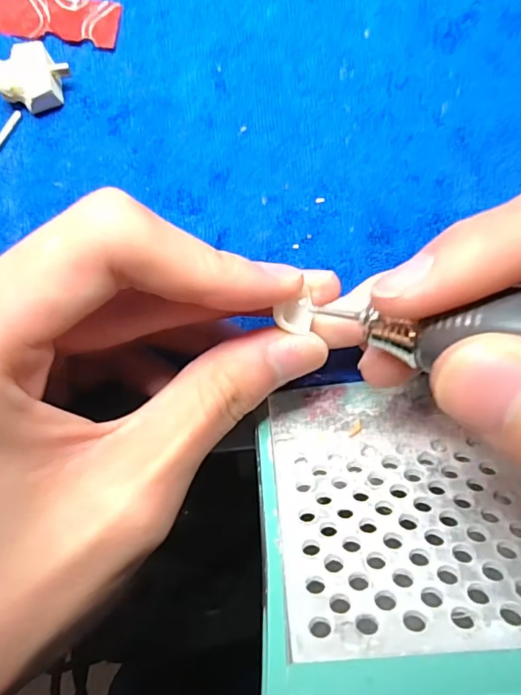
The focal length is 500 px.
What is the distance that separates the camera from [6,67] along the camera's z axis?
16.2 centimetres

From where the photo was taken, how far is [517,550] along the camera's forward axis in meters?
0.117

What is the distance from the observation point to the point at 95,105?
173 millimetres

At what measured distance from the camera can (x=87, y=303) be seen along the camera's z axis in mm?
102

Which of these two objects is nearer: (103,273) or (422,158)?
(103,273)

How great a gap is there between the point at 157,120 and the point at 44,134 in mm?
39

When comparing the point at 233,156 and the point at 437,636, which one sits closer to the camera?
the point at 437,636

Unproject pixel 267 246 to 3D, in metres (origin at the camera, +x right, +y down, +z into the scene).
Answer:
(0.002, -0.032, 0.165)

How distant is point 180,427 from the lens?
0.120 m

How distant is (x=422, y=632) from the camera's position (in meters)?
0.103

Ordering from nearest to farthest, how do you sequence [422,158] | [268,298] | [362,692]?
[362,692], [268,298], [422,158]

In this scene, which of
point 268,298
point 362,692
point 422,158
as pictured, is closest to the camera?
point 362,692

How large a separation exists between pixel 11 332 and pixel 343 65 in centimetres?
13.6

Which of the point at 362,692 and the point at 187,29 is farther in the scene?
the point at 187,29

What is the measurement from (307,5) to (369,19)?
20mm

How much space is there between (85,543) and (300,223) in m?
0.114

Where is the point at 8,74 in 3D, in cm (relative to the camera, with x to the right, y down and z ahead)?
(-8.0, -8.6, 16.2)

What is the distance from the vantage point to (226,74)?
0.560ft

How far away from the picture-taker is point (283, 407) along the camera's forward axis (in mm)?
155

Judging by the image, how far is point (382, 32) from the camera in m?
0.169

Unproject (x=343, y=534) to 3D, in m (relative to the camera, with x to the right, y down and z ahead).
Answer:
(0.021, 0.048, 0.126)

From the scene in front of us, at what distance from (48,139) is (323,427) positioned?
133 millimetres

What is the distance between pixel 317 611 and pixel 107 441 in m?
0.062
